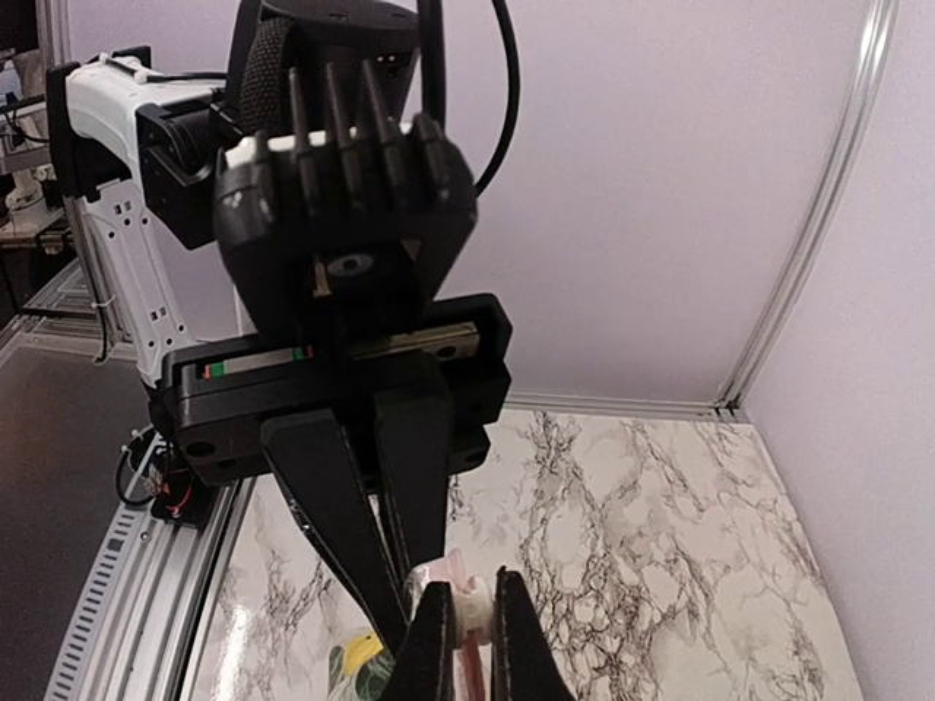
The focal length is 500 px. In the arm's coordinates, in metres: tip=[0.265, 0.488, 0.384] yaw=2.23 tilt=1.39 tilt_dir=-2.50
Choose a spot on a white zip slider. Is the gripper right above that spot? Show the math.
White zip slider: at (471, 602)
Spot straight below the gripper: (460, 601)
Offset right in the picture: about 0.002 m
Offset up in the picture: about -0.001 m
Picture right, in the arm's axes = (cos(yaw), sin(yaw)) = (cos(2.23), sin(2.23)) = (-0.612, 0.790)
Picture up, in the arm's axes = (-sin(yaw), cos(yaw)) = (-0.790, -0.612)
Move = offset right * picture right + offset up * picture up = 0.002 * (-0.612, 0.790) + (-0.001) * (-0.790, -0.612) = (0.000, 0.002) m
Goal = tip + move = (0.265, 0.488) + (0.000, 0.002) = (0.265, 0.490) m
Distance to move = sqrt(0.000^2 + 0.002^2) = 0.002 m
Lined up (within 0.02 m)? 0.002 < 0.02, so yes
